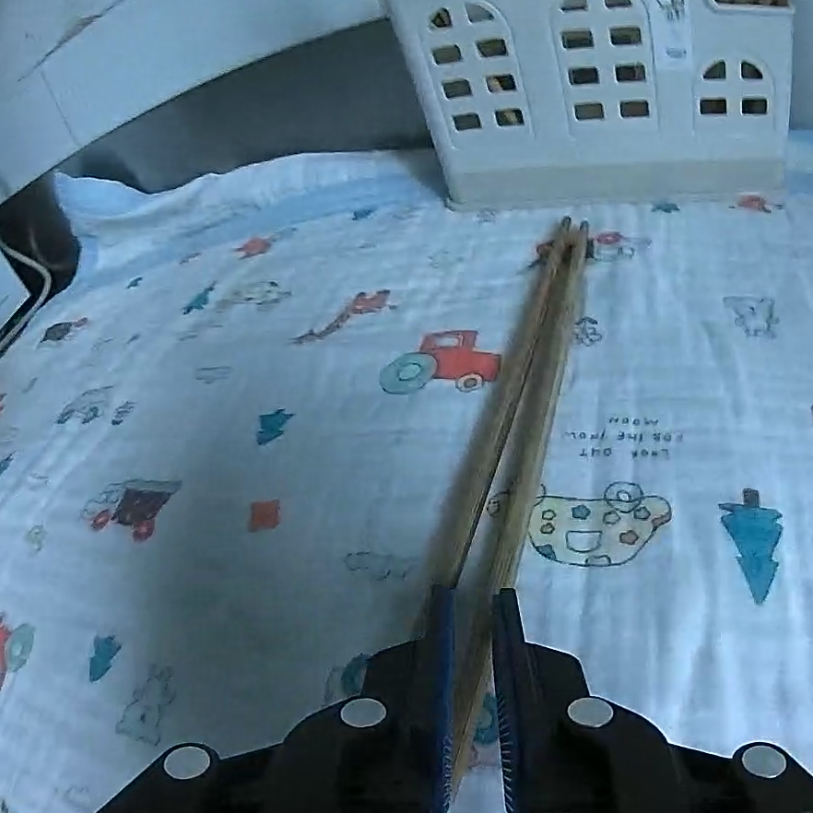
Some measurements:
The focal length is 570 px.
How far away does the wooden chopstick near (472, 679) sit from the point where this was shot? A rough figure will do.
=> Looks like 129 mm.
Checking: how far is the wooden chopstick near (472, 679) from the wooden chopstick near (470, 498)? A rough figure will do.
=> Approximately 57 mm.
